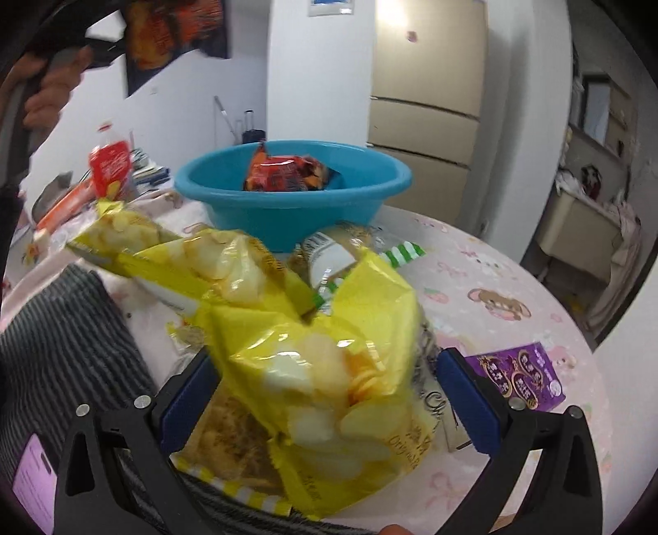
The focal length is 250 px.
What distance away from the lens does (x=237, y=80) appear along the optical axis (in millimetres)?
2458

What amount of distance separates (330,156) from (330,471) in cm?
50.5

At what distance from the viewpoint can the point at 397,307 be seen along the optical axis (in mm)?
104

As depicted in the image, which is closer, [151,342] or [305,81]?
[151,342]

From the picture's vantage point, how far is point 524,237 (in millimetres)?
1101

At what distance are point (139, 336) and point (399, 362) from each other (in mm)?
243

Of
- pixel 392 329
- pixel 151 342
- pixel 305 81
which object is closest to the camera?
pixel 392 329

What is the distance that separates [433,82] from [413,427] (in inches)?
49.76

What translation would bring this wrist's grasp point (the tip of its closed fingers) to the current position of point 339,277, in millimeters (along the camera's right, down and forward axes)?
(8, -34, 71)

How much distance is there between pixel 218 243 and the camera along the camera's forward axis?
0.16m

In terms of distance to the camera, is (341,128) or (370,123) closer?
(370,123)

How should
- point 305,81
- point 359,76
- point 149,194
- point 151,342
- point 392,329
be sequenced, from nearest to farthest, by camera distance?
point 392,329, point 151,342, point 149,194, point 359,76, point 305,81

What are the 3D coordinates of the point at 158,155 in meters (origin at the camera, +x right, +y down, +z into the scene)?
(-1.801, -1.268, 2.021)

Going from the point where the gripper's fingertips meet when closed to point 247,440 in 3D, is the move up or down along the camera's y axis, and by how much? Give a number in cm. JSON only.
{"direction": "down", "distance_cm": 4.7}

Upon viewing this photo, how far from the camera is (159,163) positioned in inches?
81.78

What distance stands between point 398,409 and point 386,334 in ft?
0.10

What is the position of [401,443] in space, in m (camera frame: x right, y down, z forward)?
(0.031, 0.071, 0.086)

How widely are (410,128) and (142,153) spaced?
1108 millimetres

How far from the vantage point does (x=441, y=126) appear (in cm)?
93.7

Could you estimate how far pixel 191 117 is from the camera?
2.19 meters

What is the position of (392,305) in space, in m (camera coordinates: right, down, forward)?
(0.028, 0.013, 0.106)

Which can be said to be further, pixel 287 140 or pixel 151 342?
pixel 287 140

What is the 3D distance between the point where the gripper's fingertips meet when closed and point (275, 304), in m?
0.04

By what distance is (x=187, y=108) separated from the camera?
2.06 m

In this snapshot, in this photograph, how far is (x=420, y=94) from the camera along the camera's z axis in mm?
884

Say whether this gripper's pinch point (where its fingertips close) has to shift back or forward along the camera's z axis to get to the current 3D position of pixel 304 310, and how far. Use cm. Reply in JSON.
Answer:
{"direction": "forward", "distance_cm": 6.7}

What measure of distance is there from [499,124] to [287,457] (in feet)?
6.17
